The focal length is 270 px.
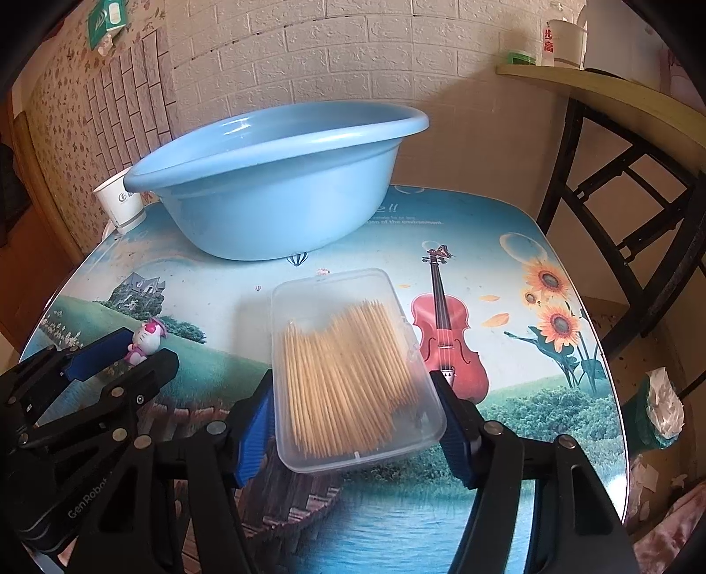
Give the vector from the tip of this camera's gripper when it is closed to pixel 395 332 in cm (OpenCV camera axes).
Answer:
(2.0, -2.2, 0.5)

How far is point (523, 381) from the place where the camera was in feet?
0.399

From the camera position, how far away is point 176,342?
14.6 centimetres

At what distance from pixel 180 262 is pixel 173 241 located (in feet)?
0.177

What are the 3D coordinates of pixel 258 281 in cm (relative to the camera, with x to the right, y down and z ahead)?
(-6.7, -1.5, 18.1)

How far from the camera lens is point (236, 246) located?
171 millimetres

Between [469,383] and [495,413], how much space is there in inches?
0.86

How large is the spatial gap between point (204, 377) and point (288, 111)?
1.006 ft

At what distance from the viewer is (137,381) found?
0.324 ft

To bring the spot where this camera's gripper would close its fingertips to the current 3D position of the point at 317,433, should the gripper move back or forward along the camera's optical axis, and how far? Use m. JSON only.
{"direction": "back", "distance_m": 0.029}

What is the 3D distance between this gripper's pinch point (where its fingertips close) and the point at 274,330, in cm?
5.2

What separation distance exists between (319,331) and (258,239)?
7.7 centimetres

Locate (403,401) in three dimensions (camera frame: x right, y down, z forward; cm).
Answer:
(2.1, 4.2, 10.8)

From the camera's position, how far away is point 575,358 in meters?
0.126

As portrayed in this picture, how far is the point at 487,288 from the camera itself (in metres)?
0.170

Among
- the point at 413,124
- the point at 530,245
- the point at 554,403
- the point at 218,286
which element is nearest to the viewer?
the point at 554,403

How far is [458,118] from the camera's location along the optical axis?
495mm

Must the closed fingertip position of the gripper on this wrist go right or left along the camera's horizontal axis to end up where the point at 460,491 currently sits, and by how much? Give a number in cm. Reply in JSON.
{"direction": "right", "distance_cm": 4.5}

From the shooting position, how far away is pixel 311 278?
0.174 m

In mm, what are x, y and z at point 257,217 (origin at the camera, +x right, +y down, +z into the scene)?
(-57, -51, 147)

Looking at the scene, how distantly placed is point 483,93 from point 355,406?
68.3 cm

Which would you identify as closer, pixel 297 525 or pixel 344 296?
pixel 297 525

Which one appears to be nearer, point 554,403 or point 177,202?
point 554,403

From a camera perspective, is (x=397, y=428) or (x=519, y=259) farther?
(x=519, y=259)

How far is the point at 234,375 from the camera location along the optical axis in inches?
5.19

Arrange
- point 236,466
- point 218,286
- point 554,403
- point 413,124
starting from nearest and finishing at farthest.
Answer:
1. point 236,466
2. point 554,403
3. point 413,124
4. point 218,286
